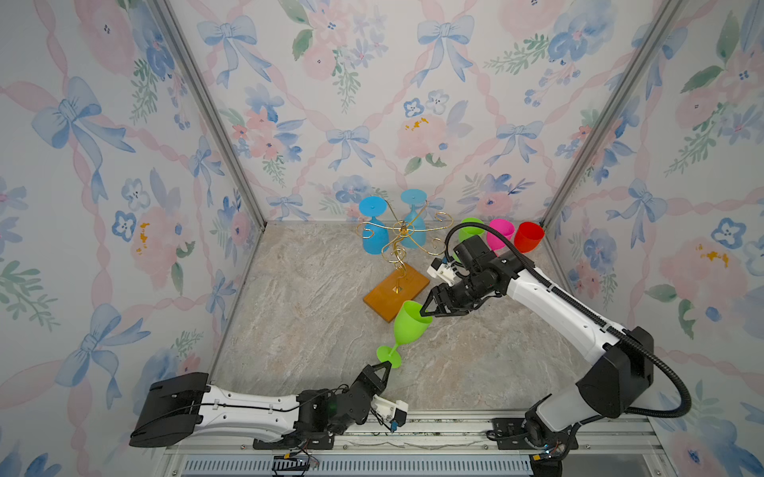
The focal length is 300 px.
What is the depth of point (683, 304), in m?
0.683
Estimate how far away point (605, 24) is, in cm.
74.8
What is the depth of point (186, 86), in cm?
81.2
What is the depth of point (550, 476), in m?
0.723
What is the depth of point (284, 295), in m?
1.017
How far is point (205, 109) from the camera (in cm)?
86.8
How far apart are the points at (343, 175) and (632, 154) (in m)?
0.890
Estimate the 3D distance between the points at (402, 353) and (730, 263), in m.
0.756
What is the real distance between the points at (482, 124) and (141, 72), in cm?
89.8
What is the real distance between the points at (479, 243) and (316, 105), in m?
0.653
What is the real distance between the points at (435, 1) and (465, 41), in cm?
12.1
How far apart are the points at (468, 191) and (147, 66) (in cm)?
100.3
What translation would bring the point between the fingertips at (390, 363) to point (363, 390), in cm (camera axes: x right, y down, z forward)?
-6.4, 2.7, -9.5
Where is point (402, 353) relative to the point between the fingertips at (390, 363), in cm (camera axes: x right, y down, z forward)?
3.7, 1.4, 11.8
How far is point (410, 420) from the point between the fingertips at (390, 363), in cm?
16.6
